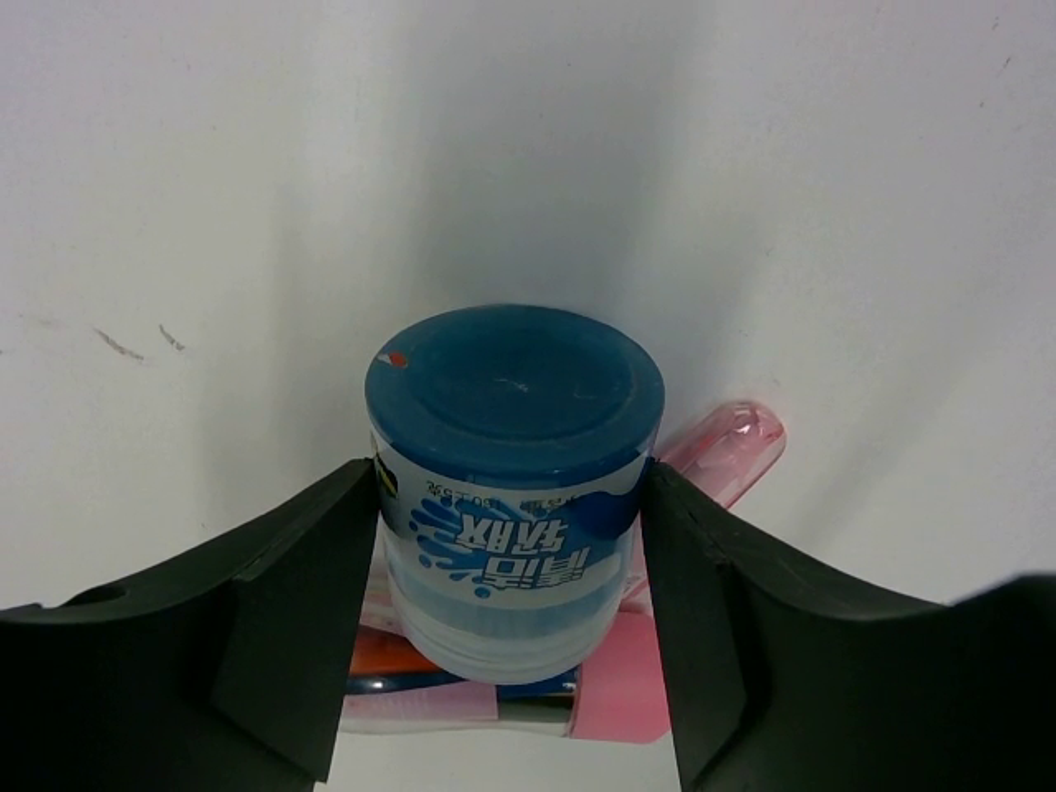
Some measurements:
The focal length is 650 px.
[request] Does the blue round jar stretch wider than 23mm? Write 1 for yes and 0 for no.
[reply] 1
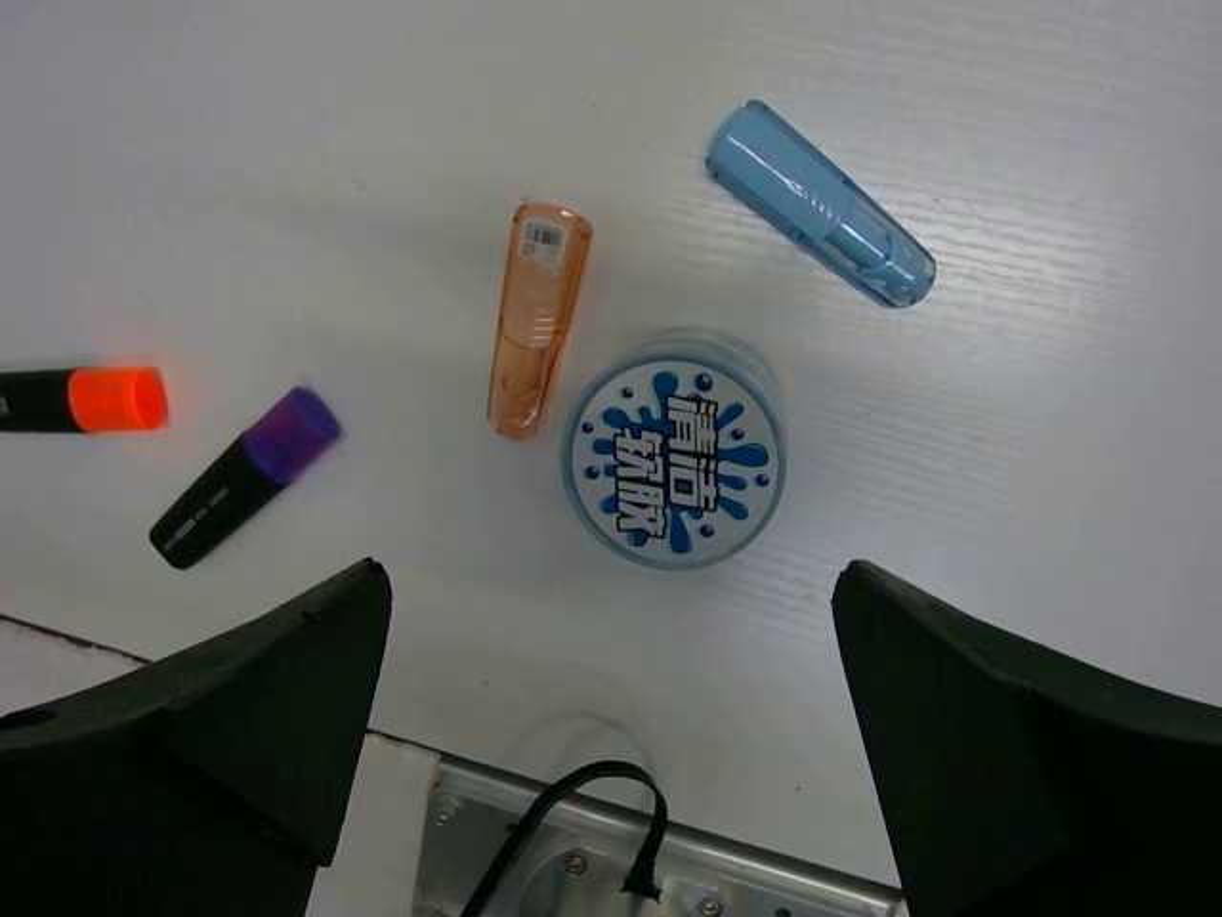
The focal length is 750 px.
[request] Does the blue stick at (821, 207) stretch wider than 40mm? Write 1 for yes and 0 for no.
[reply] 0
